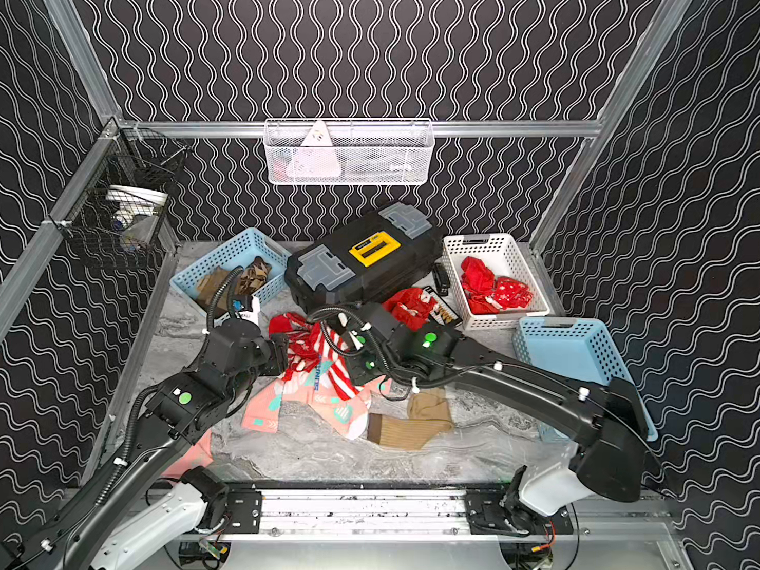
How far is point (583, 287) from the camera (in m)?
1.036
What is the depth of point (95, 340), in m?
0.878
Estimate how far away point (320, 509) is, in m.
0.773
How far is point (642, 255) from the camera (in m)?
0.827
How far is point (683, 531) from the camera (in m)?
0.730
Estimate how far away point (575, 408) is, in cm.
44.5
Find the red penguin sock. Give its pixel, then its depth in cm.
(478, 281), 103.1 cm
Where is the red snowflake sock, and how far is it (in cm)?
(512, 293), 102.5 cm
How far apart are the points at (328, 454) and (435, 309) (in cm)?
46.3
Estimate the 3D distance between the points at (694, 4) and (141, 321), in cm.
143.9
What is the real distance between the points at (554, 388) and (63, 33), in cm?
107.5
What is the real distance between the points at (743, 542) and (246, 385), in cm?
82.8
